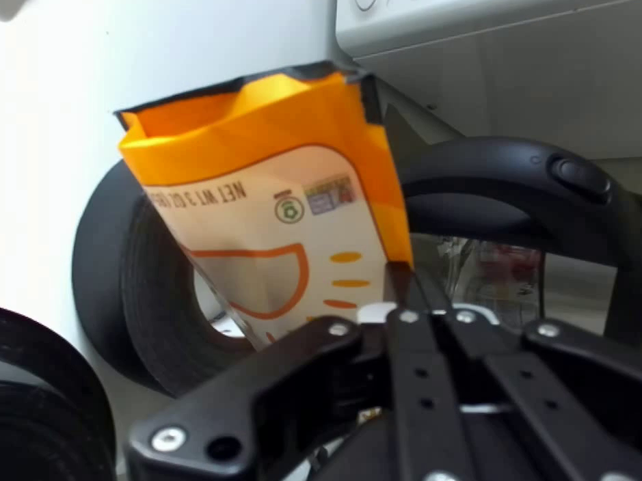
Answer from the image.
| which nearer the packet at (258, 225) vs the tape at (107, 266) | The packet |
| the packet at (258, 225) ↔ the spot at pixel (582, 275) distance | 23 cm |
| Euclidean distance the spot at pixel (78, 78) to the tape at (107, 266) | 10 cm |
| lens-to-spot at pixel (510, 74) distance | 40 cm |
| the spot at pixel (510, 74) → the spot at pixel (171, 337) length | 32 cm |
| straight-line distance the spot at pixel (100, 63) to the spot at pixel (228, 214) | 16 cm |
